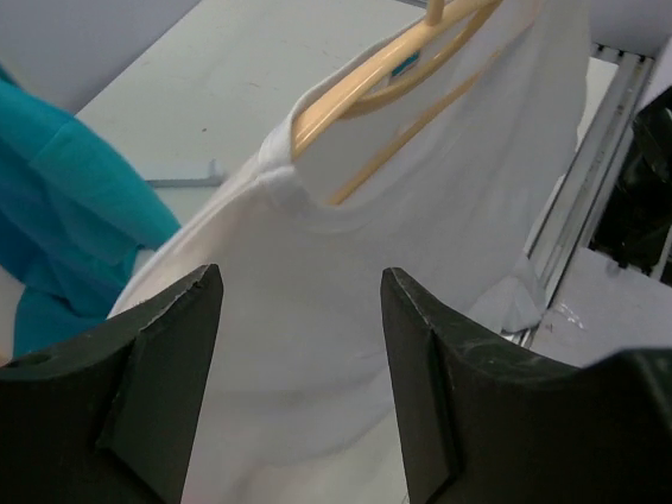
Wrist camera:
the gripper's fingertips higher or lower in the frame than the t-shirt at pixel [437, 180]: lower
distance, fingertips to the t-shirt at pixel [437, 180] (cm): 18.2
